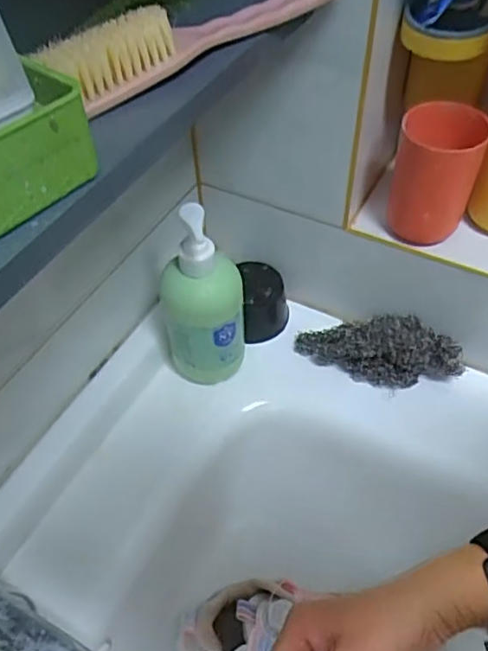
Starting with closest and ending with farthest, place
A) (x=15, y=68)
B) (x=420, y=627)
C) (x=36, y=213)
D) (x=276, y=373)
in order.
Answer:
1. (x=15, y=68)
2. (x=36, y=213)
3. (x=420, y=627)
4. (x=276, y=373)

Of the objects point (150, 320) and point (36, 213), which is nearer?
point (36, 213)

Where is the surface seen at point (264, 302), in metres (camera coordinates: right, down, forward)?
(0.020, -0.022, 0.579)

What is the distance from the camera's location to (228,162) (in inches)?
21.76

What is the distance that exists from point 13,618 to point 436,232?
0.430m

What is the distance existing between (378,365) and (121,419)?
24.7cm

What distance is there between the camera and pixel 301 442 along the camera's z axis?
57.1 centimetres

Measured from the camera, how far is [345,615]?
1.084 feet

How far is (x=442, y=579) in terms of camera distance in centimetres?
33.2

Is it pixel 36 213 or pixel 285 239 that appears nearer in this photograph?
pixel 36 213

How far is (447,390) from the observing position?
0.558 meters

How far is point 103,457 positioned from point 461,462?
33.4 cm

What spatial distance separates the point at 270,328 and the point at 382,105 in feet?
0.757

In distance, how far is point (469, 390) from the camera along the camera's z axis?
55.5 cm

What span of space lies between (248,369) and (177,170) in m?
0.202

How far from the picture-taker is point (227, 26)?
36.2cm

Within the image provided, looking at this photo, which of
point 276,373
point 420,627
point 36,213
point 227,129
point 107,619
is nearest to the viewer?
point 36,213

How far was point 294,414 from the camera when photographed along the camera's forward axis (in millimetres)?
575

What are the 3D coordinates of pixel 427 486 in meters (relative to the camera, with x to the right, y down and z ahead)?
(0.176, 0.154, 0.545)

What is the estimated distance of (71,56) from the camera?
30.5 centimetres

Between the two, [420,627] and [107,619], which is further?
[107,619]

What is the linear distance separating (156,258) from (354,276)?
199mm

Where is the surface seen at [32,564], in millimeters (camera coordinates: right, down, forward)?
(-171, 194, 464)
